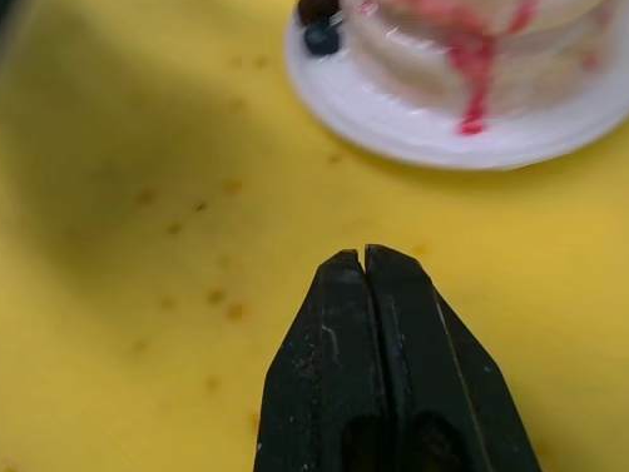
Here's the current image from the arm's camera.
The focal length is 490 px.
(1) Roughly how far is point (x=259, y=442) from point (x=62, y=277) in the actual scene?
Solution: about 11.7 centimetres
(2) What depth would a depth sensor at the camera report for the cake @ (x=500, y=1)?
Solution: about 11.0 centimetres
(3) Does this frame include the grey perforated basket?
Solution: no
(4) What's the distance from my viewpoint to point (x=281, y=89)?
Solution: about 17.6 centimetres
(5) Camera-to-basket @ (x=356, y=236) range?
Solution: I can't find the basket in this picture.
